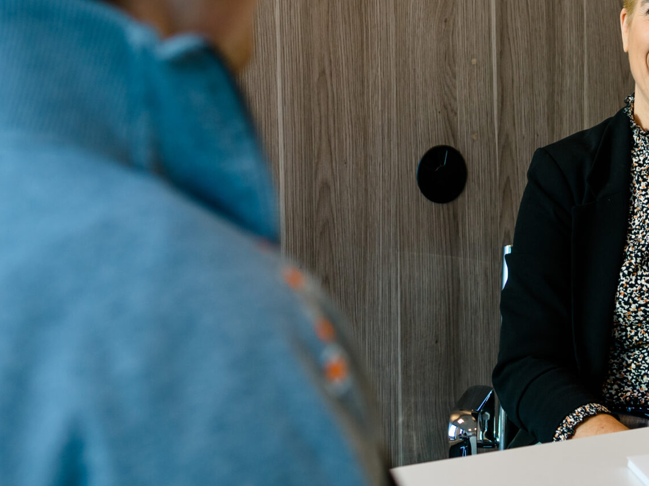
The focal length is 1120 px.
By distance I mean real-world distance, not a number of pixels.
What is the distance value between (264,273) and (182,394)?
0.06 metres

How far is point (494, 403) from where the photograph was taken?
1.89 m

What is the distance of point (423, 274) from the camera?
7.50 ft

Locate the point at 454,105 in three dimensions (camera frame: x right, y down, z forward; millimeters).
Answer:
(266, -282, 2275)

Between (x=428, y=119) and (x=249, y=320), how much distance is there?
1.88 m

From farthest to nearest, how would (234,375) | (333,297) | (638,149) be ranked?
1. (333,297)
2. (638,149)
3. (234,375)

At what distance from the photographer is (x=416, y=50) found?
2.23 metres

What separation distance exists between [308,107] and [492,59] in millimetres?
420

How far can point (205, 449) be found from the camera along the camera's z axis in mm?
399

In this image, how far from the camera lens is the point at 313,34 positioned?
2149 mm

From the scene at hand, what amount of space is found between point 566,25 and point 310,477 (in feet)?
6.83

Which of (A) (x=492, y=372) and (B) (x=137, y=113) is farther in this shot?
(A) (x=492, y=372)

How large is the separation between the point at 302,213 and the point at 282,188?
0.07m

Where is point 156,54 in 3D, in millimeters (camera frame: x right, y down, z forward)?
(-69, -77, 462)

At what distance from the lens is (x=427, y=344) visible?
7.53 ft

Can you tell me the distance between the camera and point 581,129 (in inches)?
94.3

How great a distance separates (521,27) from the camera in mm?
2311

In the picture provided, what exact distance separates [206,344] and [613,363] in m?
1.46

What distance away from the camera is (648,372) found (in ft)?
5.70

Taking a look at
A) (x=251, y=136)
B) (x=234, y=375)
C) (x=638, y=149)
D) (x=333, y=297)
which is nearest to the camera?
(x=234, y=375)

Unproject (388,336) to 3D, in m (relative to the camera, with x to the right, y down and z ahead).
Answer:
(0.13, 0.19, 2.26)

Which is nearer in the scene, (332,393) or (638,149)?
(332,393)

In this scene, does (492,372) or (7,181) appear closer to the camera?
(7,181)
